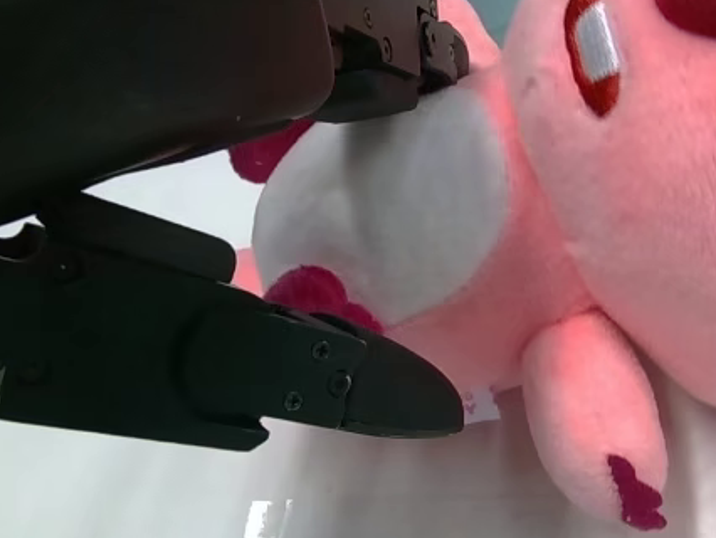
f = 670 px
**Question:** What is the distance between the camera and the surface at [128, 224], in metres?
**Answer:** Approx. 0.099 metres.

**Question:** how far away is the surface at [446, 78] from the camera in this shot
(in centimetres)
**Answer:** Approx. 14.4 centimetres.

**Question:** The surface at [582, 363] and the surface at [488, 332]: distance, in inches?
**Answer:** Approx. 0.8 inches.

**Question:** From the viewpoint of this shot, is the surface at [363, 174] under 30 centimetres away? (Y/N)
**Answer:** Y.

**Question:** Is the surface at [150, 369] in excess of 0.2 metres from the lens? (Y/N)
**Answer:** N.

